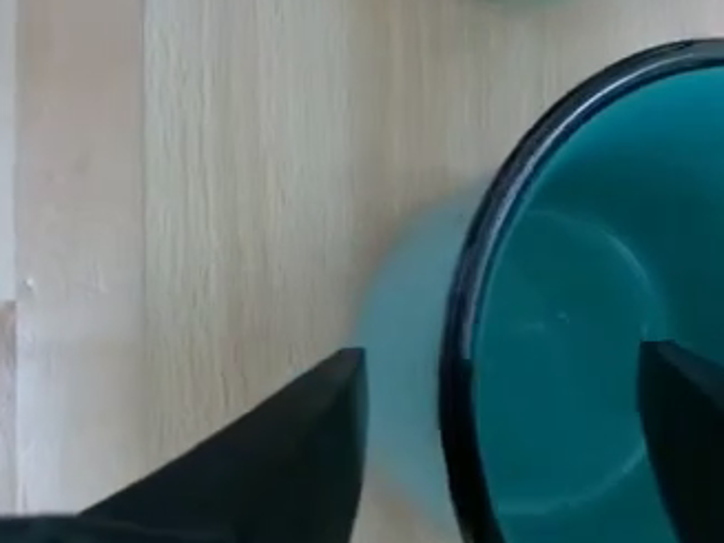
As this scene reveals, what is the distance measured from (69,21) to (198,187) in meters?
0.06

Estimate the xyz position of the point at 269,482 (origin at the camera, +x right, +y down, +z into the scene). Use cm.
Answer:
(-0.8, 1.9, 6.7)

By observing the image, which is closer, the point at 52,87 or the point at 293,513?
the point at 293,513

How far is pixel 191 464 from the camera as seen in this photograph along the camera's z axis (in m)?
0.07

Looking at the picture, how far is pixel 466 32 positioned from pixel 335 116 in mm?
55

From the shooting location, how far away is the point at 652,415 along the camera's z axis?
0.322ft

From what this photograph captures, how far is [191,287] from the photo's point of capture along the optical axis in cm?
21.7

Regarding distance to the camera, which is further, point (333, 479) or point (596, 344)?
point (596, 344)

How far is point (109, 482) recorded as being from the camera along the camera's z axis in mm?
210

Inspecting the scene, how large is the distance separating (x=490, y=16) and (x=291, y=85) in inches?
2.89

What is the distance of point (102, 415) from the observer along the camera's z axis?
0.21 metres

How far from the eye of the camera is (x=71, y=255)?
21.1 cm

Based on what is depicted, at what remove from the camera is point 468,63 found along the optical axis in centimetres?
23.9

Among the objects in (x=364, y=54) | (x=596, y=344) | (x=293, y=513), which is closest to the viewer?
(x=293, y=513)

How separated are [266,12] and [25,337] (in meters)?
0.12

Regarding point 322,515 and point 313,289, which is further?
point 313,289

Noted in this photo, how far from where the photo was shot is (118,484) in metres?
0.21

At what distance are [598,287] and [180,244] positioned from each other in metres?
0.12

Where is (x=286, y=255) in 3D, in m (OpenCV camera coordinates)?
(-0.022, -0.005, 0.224)

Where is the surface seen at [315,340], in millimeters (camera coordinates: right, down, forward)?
(-14, 21, 224)

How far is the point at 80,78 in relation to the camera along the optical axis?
0.21 m

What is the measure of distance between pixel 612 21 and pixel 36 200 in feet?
0.65

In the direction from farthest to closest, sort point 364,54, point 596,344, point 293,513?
point 364,54 → point 596,344 → point 293,513
